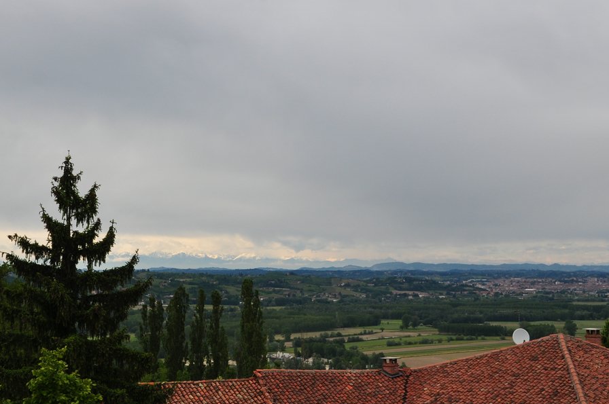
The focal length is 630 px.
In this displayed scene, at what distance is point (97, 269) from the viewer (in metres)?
19.1

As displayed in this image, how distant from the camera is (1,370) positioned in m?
17.8

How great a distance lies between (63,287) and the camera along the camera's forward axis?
711 inches

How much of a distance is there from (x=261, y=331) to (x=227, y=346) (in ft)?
26.7

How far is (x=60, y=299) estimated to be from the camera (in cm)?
1790

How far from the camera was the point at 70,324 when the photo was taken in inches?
720

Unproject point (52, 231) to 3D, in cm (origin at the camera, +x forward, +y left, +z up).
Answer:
(1861, 769, -93)

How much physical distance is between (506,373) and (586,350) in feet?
11.3

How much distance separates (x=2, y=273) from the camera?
121 feet

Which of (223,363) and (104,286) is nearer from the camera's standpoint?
(104,286)

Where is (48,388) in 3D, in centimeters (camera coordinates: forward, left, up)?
(1075, 445, -325)

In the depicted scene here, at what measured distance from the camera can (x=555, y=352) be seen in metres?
28.3

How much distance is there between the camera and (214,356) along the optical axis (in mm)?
64922

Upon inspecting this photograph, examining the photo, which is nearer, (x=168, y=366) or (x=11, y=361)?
(x=11, y=361)

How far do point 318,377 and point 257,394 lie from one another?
11.1ft

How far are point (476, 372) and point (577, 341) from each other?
4488 millimetres

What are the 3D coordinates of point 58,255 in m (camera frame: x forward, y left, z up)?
(18.79, 7.57, -1.69)

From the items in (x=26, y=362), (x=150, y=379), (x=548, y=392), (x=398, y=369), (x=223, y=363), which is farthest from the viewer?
(x=223, y=363)

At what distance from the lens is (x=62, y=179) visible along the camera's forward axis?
19.0 meters

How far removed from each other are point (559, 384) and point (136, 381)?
1580 cm

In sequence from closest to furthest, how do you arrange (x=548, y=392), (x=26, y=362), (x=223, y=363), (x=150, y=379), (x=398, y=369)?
1. (x=26, y=362)
2. (x=548, y=392)
3. (x=398, y=369)
4. (x=150, y=379)
5. (x=223, y=363)

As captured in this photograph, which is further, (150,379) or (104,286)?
(150,379)

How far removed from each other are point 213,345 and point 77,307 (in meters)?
48.0
